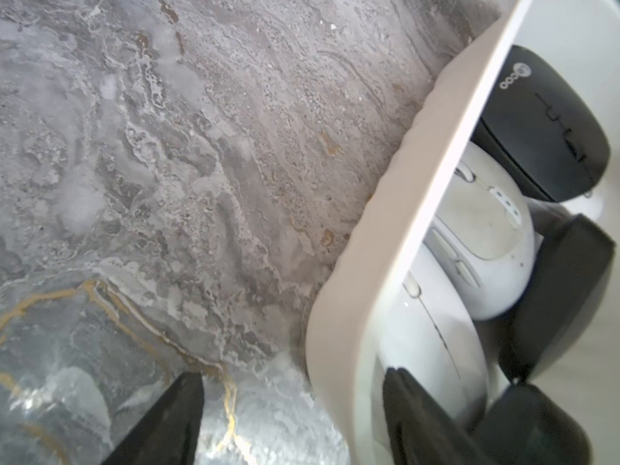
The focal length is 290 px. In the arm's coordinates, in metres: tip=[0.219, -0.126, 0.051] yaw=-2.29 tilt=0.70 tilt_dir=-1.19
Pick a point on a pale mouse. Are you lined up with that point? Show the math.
Pale mouse: pixel (434, 345)
Where the gripper would land, going straight down: (260, 344)
Offset right in the picture ≈ 0.070 m
Offset up in the picture ≈ 0.000 m
Picture right, in the arm's axes = (cos(yaw), sin(yaw)) = (cos(-2.29), sin(-2.29)) = (-0.659, -0.752)
Picture up, in the arm's axes = (-sin(yaw), cos(yaw)) = (0.752, -0.659)
Move = offset right × picture right + offset up × picture up = 0.070 × (-0.659, -0.752) + 0.000 × (0.752, -0.659) = (-0.046, -0.053) m
New position = tip + move = (0.219, -0.126) + (-0.046, -0.053) = (0.173, -0.179) m
Length of the move = √((-0.046)² + (-0.053)²) = 0.070 m
Lined up (within 0.02 m)? 0.070 ≥ 0.02, so no
